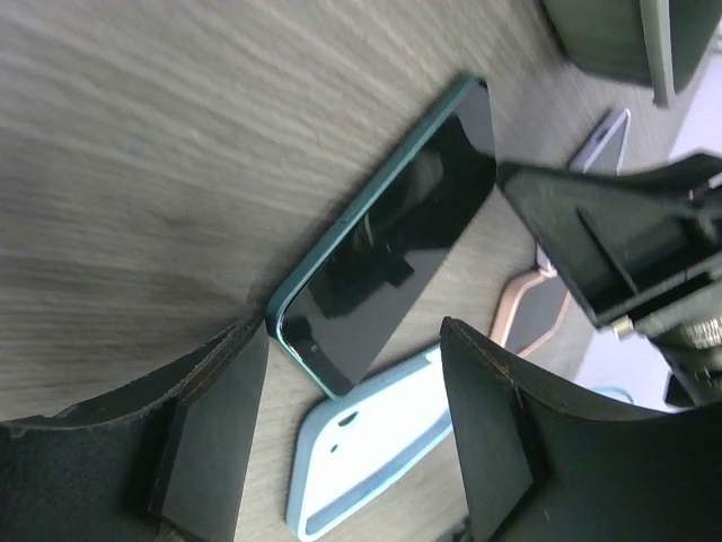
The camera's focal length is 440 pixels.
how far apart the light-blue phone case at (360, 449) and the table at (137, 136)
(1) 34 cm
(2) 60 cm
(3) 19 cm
3
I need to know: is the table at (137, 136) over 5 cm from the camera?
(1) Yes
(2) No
1
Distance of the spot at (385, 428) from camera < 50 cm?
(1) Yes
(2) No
1
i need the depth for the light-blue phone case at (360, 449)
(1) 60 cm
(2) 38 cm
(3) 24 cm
3
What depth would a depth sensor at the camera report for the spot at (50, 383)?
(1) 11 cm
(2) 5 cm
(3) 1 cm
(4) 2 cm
1
